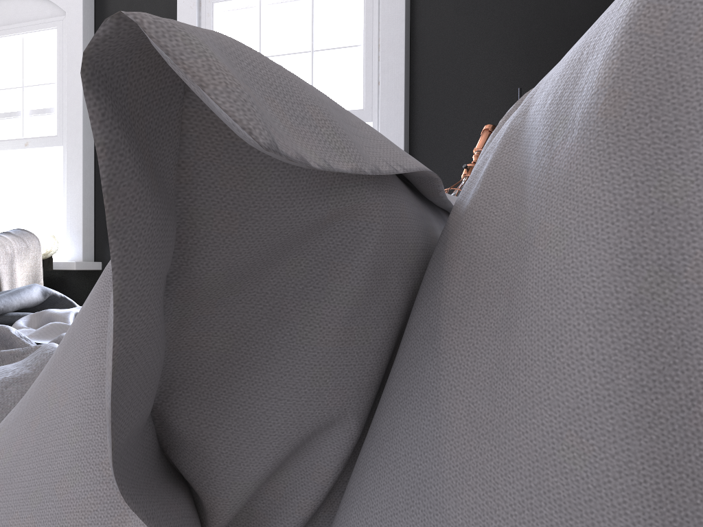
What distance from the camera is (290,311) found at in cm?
33

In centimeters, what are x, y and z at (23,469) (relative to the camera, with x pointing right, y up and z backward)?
(-23, -13, -42)

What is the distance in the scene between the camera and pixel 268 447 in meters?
0.33

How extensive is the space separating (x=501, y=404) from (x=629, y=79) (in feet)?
0.47

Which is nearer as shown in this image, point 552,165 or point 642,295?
point 642,295

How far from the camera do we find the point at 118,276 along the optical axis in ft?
0.70

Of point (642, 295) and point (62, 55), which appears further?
point (62, 55)

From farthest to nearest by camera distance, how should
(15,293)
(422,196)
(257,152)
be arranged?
(15,293) > (422,196) > (257,152)

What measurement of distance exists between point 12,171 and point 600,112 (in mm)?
6197

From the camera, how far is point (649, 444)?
218mm

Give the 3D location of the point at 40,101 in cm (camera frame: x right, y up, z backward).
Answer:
(-272, 152, -531)

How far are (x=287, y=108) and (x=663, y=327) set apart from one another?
0.16 meters

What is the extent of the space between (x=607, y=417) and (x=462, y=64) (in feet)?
14.0

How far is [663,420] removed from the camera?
0.22 metres

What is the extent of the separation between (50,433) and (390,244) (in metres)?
0.27

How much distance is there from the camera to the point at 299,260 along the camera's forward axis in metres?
0.32

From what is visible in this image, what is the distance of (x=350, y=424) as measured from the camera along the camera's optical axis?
351 millimetres

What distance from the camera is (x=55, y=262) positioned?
5000mm

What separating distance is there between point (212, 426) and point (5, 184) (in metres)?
6.11

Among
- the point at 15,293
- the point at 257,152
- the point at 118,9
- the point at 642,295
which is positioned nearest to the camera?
the point at 642,295

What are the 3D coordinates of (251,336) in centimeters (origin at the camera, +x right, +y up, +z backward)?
(-5, -3, -33)

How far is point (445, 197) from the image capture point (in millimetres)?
429

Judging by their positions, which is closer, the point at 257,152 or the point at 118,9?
the point at 257,152
